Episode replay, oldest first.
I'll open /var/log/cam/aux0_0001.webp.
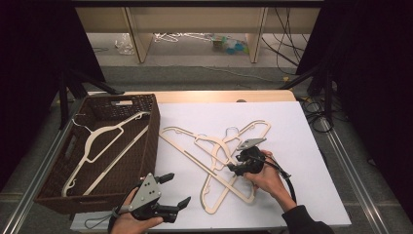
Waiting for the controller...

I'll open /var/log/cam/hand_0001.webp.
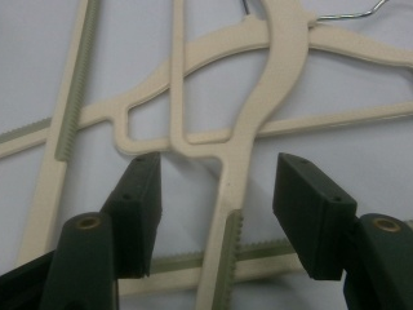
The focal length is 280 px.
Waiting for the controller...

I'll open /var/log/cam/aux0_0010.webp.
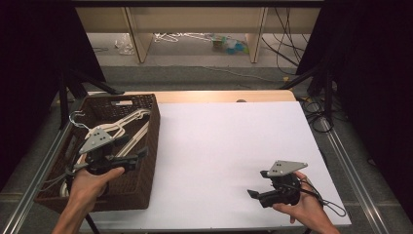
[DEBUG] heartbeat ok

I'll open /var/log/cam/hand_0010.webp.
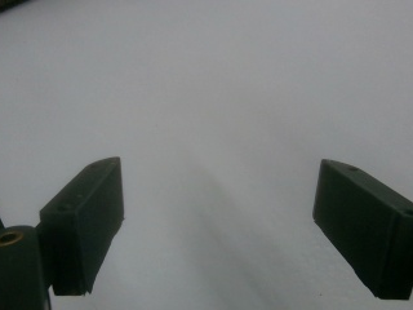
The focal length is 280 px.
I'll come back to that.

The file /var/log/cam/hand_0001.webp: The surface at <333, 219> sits 69 mm from the camera.
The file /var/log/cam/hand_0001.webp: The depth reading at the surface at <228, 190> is 114 mm.
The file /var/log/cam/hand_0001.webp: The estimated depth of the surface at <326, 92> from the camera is 142 mm.
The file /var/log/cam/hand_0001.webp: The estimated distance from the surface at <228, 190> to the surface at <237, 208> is 8 mm.
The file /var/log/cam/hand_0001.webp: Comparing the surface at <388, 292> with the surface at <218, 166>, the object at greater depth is the surface at <218, 166>.
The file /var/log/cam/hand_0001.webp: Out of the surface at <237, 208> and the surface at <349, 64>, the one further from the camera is the surface at <349, 64>.
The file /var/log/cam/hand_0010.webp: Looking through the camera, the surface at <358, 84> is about 224 mm away.
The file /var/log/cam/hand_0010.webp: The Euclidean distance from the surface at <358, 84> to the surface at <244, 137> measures 104 mm.
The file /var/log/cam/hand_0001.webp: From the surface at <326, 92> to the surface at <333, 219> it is 91 mm.
